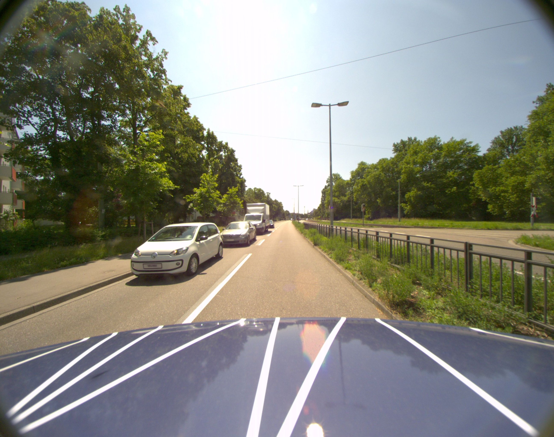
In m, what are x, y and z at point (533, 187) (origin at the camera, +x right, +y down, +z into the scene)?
(38.42, -5.01, 29.23)

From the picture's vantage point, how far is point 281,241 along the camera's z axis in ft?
46.1

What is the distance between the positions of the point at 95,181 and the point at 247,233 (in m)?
8.86

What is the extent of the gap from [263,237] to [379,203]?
54.5 meters

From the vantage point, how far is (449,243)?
1201 centimetres

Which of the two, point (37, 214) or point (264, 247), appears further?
point (37, 214)

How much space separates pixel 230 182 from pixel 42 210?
4206cm

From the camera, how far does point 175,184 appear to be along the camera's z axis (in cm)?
2681

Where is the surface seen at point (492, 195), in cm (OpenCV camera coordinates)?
(3885, -450, 3531)

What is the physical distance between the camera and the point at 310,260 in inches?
300

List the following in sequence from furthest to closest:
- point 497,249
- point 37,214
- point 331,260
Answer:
point 37,214 > point 497,249 > point 331,260

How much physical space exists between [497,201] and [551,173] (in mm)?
7296

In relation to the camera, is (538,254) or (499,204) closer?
(538,254)

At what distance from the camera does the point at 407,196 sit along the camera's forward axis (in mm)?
53540

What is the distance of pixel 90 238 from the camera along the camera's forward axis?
11539 mm

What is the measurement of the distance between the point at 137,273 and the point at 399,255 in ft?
21.4

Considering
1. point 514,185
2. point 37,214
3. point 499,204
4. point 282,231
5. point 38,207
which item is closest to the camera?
point 282,231

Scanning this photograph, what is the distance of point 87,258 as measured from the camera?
714cm

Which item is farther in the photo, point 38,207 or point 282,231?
point 38,207

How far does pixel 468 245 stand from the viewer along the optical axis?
11119mm

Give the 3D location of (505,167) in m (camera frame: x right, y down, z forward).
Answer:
(40.05, -9.41, 34.27)

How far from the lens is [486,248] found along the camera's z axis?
33.5 feet

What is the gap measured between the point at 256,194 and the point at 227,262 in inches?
2265
